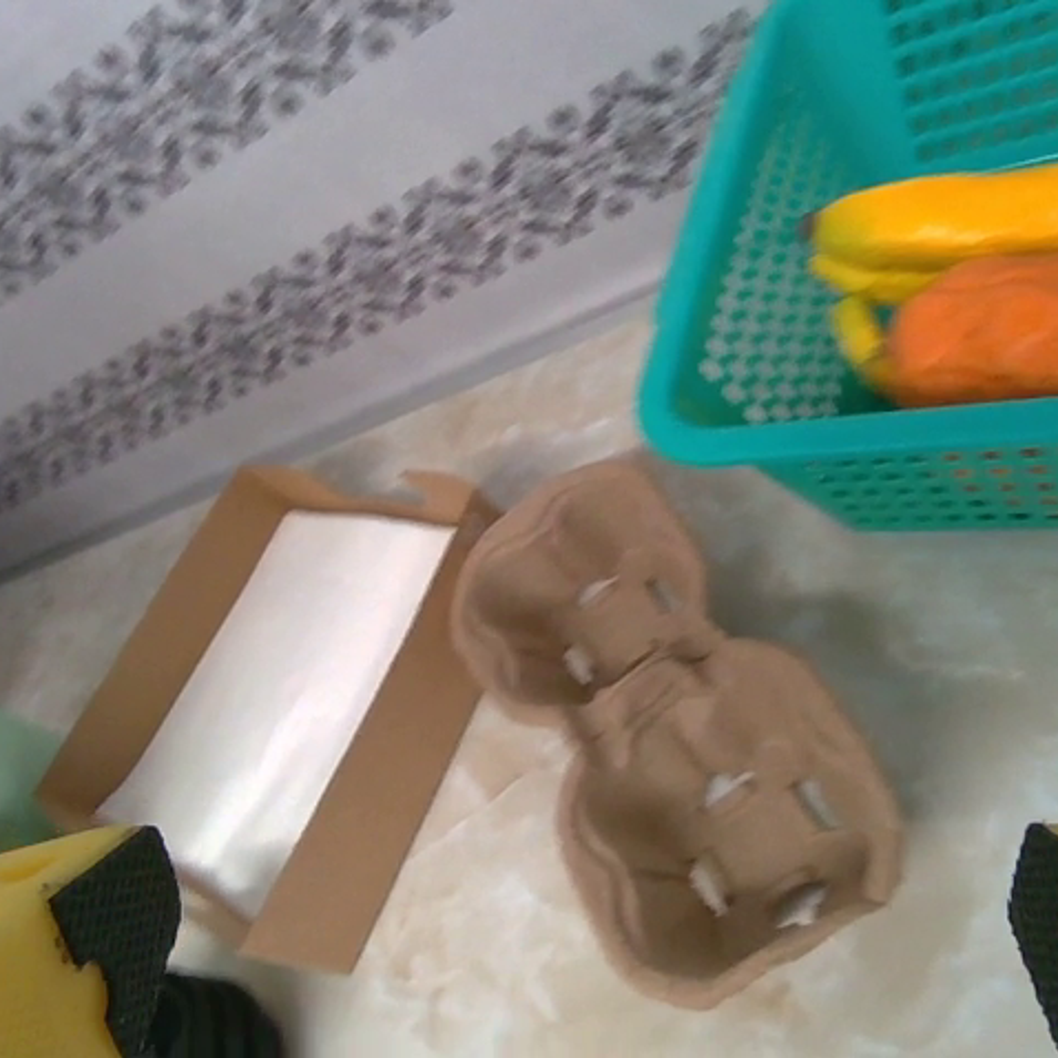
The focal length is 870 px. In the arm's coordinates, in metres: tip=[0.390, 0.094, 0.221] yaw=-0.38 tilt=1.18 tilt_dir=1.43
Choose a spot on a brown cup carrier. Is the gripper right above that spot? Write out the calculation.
Brown cup carrier: pixel (680, 753)
Spot straight below the gripper: below the image
Offset right in the image ≈ -0.073 m
Offset up in the image ≈ 0.103 m
Image right, in the arm's axes = (cos(yaw), sin(yaw)) = (cos(-0.38), sin(-0.38)) = (0.929, -0.371)
Image up, in the arm's axes = (-sin(yaw), cos(yaw)) = (0.371, 0.929)
Move = offset right * image right + offset up * image up = -0.073 * (0.929, -0.371) + 0.103 * (0.371, 0.929) = (-0.030, 0.123) m
Target = tip + move = (0.390, 0.094) + (-0.030, 0.123) = (0.360, 0.217) m
Distance to move = sqrt((-0.030)^2 + 0.123^2) = 0.127 m
Lined up (within 0.02 m)? 0.127 >= 0.02, so no
